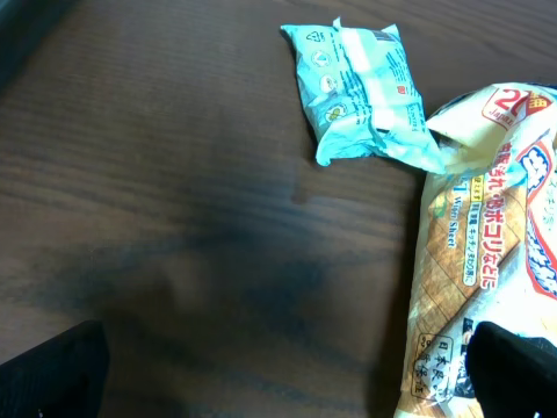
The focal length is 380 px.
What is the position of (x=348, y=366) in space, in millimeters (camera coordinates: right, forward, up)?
(34, 183, -77)

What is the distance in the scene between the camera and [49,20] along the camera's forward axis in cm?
22.4

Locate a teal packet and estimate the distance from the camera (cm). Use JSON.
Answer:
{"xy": [357, 86], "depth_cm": 21.7}

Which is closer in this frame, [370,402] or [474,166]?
[370,402]

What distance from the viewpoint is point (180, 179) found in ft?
0.67

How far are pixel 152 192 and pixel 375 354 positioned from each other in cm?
14.1

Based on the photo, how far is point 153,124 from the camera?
0.701ft

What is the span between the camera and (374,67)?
0.22 meters

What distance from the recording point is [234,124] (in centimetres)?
22.4

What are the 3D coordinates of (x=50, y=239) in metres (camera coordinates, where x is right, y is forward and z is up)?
(-0.108, 0.179, -0.015)

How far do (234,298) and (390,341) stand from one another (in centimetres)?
8.3

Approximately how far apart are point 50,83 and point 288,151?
0.455 feet

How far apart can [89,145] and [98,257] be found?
0.06m

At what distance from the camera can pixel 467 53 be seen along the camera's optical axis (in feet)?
0.97

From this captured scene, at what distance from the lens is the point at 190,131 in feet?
0.71

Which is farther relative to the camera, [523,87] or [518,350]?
[523,87]

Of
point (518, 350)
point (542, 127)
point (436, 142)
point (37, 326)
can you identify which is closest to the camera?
point (518, 350)

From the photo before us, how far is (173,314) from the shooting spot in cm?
17.7
